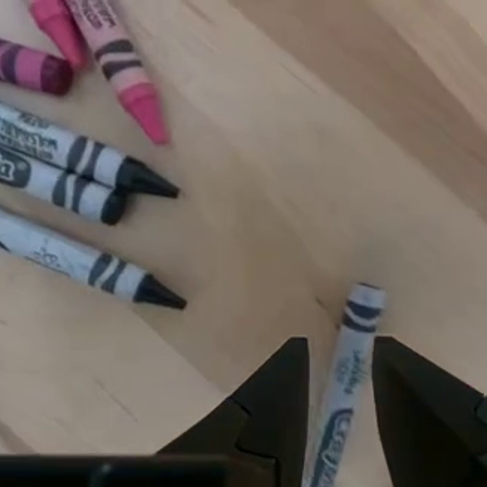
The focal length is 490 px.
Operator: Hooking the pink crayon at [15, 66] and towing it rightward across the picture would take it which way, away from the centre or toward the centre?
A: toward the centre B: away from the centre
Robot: A
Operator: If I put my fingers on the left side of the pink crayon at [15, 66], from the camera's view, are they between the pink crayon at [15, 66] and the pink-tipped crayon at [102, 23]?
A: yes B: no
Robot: B
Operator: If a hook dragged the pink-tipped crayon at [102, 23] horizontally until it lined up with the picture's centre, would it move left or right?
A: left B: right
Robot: B
